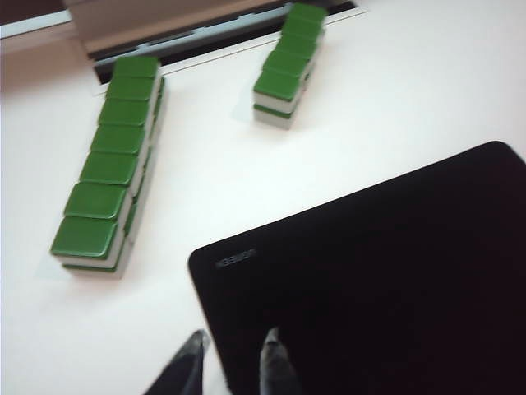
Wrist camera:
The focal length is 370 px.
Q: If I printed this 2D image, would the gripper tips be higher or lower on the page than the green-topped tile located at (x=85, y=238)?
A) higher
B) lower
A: B
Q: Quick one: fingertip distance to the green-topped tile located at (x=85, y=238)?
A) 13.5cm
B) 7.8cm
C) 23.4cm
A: C
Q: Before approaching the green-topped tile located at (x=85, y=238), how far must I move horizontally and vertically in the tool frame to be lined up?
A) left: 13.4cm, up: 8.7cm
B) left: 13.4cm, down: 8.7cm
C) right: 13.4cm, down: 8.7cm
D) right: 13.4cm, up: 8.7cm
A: B
